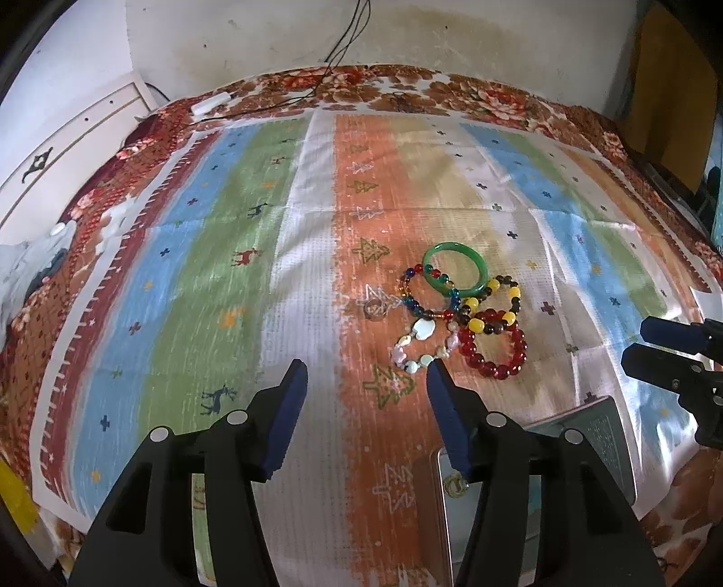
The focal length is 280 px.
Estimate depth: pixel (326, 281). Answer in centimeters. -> 27.1cm from the camera.
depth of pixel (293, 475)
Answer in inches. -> The camera is 6.4in from pixel (293, 475).
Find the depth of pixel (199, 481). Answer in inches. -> About 5.9in.
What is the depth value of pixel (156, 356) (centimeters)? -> 20.9cm from the camera.
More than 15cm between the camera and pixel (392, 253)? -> Yes
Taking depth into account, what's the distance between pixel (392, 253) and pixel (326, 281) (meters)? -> Straight line: 0.080m.
